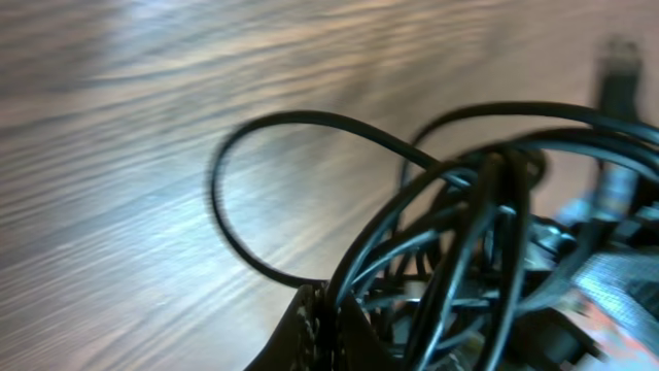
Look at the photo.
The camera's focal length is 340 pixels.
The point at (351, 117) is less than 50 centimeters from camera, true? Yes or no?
yes
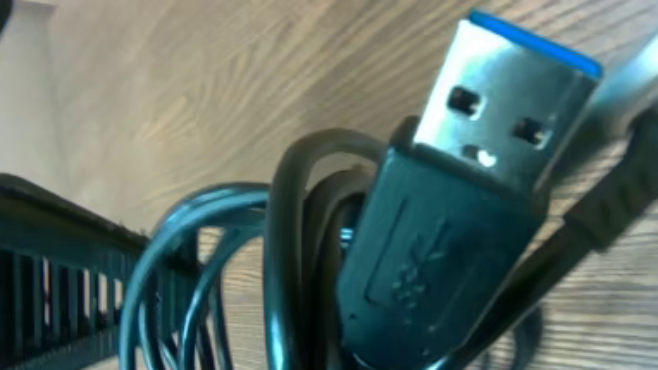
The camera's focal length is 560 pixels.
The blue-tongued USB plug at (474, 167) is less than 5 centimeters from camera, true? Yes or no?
no
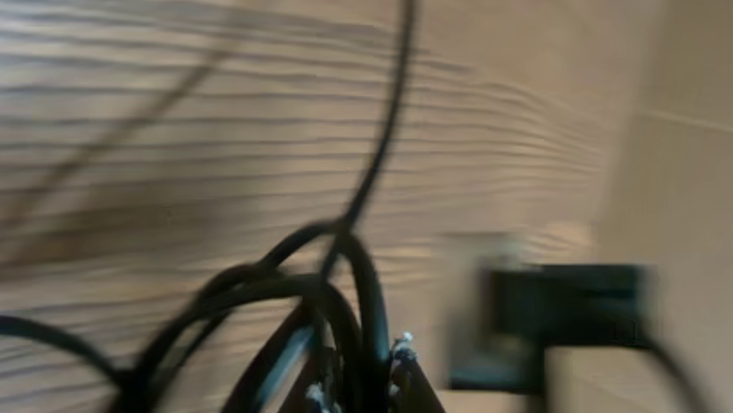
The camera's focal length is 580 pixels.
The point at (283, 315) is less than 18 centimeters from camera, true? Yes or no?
no
